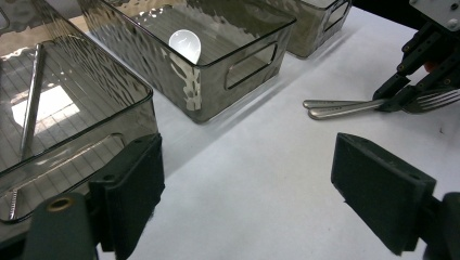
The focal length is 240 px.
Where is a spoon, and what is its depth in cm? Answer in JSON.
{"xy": [184, 40], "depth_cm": 32.0}
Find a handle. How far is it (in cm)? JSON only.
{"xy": [320, 114], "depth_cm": 27.7}
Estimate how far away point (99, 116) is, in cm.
24.8
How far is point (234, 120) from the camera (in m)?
0.266
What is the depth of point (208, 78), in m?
0.213
